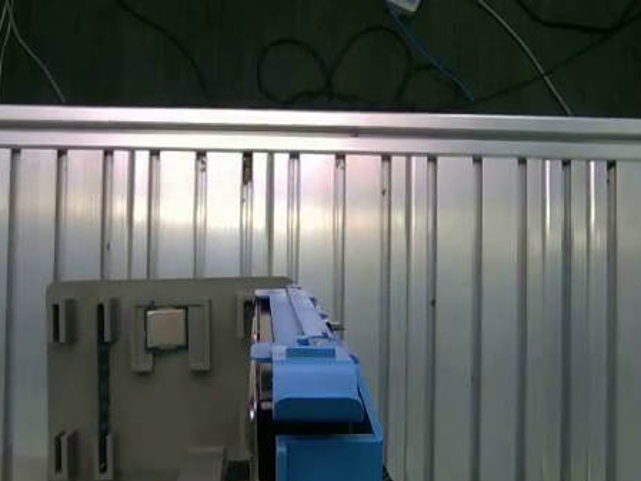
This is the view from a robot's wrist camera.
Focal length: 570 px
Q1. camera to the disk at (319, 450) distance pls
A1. 10.9 cm

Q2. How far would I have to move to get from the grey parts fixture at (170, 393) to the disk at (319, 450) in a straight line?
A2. 38.1 cm

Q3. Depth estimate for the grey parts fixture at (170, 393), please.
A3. 45.9 cm

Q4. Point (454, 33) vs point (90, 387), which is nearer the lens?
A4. point (90, 387)

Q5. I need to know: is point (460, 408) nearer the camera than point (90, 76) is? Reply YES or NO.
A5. YES

